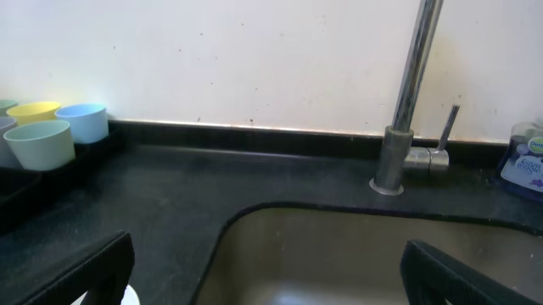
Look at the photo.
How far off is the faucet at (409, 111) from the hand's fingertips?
Something like 33.5 centimetres.

